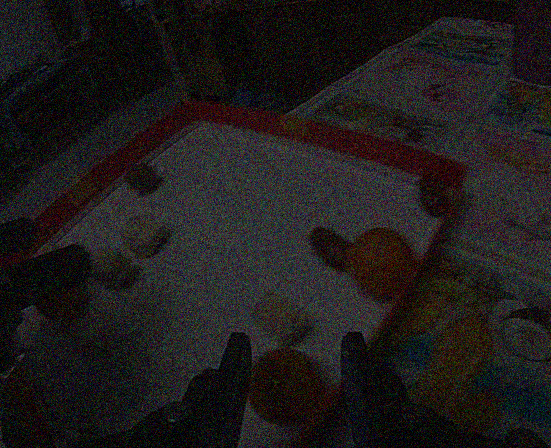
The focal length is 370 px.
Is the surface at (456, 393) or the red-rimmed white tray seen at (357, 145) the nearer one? The surface at (456, 393).
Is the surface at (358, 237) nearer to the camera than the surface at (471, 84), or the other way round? The surface at (358, 237).
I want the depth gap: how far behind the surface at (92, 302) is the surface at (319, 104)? ~134 millimetres.
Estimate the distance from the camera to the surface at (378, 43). ~1345 millimetres.
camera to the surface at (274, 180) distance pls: ~261 millimetres.
